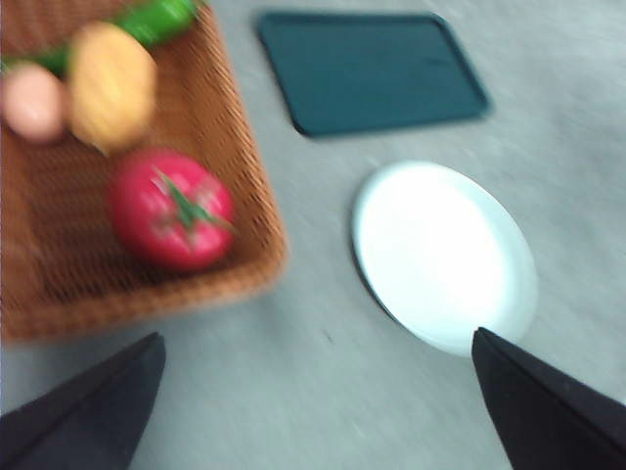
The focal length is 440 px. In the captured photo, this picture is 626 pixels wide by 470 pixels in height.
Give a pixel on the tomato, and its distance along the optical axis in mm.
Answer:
[171, 210], 289 mm

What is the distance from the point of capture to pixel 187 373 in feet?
1.07

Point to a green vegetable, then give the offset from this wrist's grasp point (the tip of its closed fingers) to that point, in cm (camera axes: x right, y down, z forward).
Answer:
[156,21], offset (-13.8, -20.8, 24.9)

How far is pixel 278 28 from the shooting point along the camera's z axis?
0.50 m

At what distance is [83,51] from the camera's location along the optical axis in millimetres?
321

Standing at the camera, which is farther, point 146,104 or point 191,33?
point 191,33

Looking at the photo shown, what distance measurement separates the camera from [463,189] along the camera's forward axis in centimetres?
47.4

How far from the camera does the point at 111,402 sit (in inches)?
3.82

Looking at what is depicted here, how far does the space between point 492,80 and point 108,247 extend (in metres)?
0.51

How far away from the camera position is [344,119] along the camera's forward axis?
0.47 m

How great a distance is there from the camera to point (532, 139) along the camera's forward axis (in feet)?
1.85

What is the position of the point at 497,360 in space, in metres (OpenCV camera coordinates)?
(0.042, 0.030, 0.106)

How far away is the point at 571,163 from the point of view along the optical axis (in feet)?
1.87

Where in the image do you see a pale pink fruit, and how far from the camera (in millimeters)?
(32, 102), 322 millimeters

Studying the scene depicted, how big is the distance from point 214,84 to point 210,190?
4.73 inches

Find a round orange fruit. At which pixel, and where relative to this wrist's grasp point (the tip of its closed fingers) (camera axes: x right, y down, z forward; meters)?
(111, 86), offset (-0.150, -0.136, 0.196)

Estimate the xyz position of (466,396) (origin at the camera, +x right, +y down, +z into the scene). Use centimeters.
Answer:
(12.7, 14.0, 38.8)

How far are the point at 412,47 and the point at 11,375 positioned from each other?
0.53 metres

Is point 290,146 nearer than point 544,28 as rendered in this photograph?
Yes

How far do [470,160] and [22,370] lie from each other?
46.4 cm

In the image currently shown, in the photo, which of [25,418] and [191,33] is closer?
[25,418]
